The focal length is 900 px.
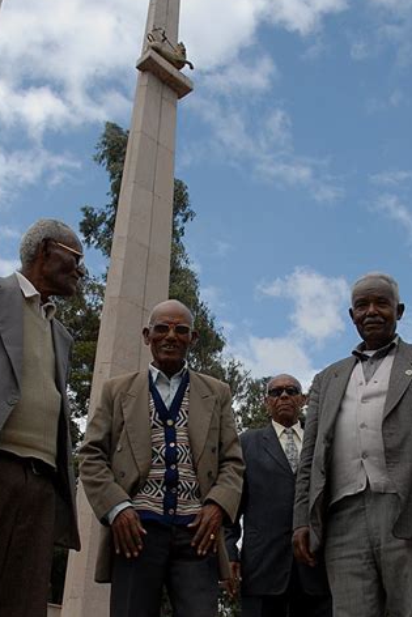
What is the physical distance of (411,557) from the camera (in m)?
3.08

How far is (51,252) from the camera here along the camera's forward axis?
135 inches

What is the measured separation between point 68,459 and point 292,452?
1.63 metres

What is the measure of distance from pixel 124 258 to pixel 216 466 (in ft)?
26.3

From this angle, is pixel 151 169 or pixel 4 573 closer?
pixel 4 573

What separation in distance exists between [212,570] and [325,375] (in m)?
0.93

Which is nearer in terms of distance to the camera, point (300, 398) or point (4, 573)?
point (4, 573)

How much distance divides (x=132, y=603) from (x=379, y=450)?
1.05 m

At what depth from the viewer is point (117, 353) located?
10832mm

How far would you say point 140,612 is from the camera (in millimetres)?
3155

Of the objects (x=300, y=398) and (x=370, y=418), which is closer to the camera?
(x=370, y=418)

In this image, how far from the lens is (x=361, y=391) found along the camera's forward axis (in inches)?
136

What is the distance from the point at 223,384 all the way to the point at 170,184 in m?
9.04

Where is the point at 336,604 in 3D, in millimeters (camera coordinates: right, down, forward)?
(475, 1074, 3217)

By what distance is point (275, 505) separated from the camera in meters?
4.33

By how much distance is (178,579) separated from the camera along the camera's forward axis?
3.21 m

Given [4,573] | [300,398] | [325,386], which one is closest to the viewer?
[4,573]

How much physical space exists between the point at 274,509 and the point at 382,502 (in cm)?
121

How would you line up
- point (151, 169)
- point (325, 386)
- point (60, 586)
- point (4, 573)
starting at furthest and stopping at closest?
point (60, 586), point (151, 169), point (325, 386), point (4, 573)

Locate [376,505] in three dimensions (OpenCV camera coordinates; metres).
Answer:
(0.61, 0.70, 3.20)

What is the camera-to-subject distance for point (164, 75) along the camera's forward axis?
12753 millimetres

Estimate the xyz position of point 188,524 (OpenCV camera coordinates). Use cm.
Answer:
(-6, 79, 323)

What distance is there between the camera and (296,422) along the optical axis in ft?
15.6
